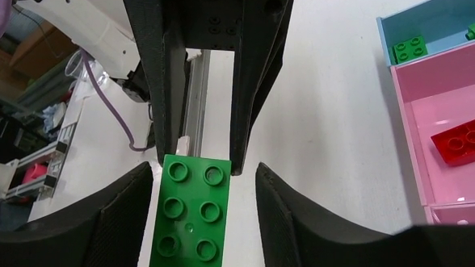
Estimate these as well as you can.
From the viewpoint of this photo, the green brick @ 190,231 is 13 centimetres away.
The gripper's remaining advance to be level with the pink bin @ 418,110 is 17 centimetres.
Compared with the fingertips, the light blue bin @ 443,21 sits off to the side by 26 centimetres right.
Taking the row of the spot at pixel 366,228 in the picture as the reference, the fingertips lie above it.
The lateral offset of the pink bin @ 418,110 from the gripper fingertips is 24 centimetres right.
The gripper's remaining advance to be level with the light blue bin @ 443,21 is 25 centimetres.
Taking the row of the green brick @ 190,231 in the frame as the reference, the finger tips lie above it.
